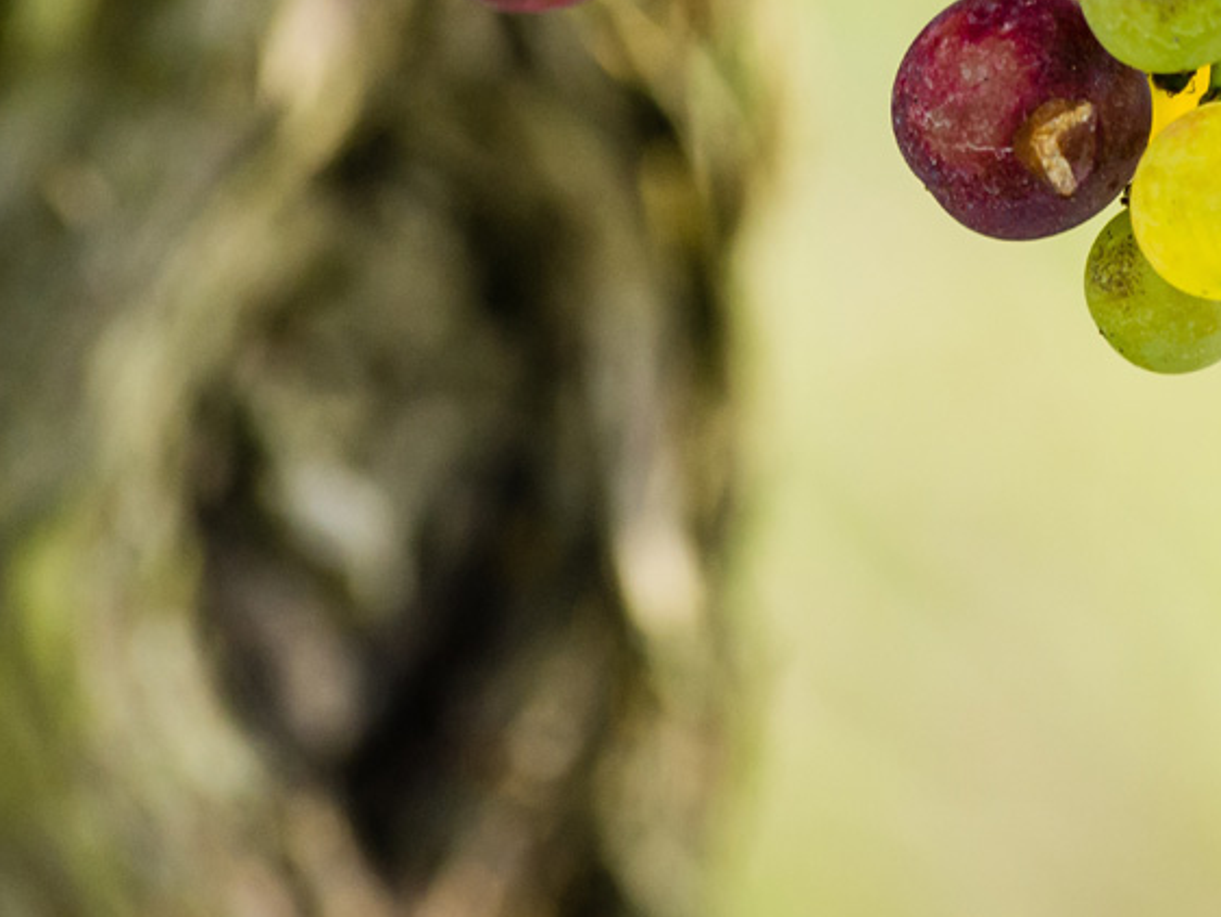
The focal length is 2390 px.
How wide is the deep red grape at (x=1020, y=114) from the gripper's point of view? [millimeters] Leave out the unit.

14

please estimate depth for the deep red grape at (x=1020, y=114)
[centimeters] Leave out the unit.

12.8

